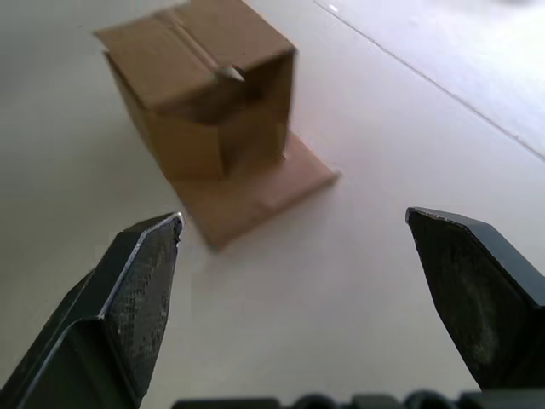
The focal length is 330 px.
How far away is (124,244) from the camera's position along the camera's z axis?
0.071 metres

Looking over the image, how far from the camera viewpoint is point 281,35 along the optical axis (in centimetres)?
20.2

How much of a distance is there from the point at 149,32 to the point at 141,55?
0.91 inches

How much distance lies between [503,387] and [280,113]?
189mm

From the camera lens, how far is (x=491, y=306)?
6.5 cm

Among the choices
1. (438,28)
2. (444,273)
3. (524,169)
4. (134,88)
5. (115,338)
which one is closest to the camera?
(115,338)

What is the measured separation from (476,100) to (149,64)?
266mm

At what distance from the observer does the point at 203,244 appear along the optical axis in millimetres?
216

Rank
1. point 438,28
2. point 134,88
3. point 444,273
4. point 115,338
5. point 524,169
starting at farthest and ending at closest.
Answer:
point 438,28
point 524,169
point 134,88
point 444,273
point 115,338

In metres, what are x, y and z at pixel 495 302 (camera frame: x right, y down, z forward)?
(0.042, 0.019, 0.065)

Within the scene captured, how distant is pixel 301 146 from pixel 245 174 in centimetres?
4.8

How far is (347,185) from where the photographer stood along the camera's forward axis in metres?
0.240

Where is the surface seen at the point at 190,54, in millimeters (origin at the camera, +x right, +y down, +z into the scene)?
(-50, -88, 195)

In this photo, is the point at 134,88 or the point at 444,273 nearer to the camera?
the point at 444,273

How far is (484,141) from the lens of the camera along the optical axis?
262mm

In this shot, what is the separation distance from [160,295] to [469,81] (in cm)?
33.1

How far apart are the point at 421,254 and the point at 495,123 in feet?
0.787

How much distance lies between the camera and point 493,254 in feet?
0.216

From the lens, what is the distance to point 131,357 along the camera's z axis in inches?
2.56

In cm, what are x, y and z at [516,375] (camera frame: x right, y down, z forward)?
(4.4, 3.2, 6.2)

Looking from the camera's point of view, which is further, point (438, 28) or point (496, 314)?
point (438, 28)

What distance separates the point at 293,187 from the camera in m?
0.232

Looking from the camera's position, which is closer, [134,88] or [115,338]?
[115,338]
